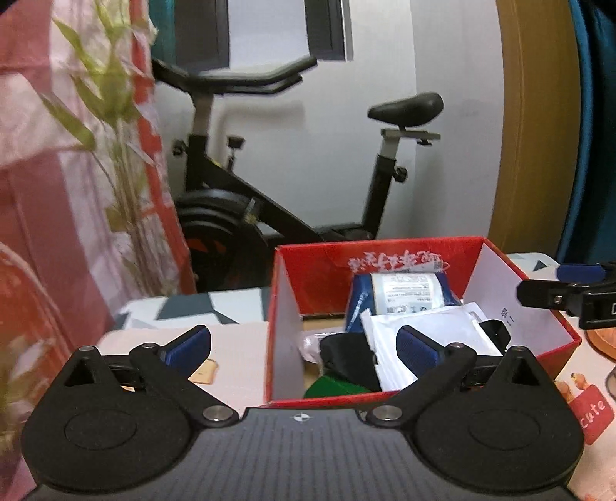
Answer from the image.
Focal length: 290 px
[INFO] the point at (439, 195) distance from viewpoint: 38.9 inches.
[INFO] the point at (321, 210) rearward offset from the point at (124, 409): 44.5 inches.
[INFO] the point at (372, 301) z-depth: 13.2 inches.
